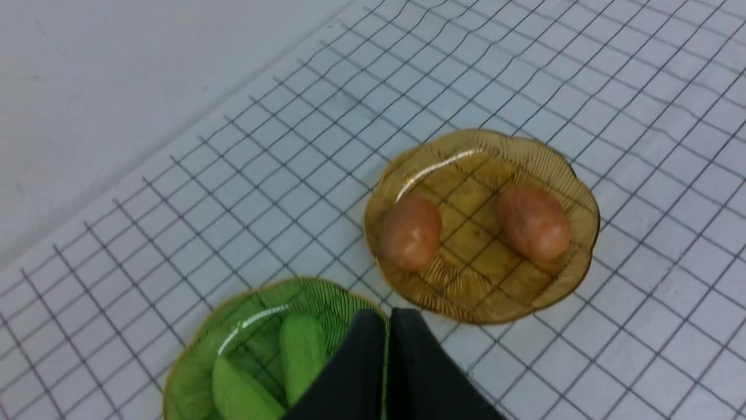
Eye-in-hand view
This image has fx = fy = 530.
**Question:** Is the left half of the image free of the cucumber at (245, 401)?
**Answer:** no

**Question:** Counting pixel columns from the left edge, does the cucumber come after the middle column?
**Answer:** no

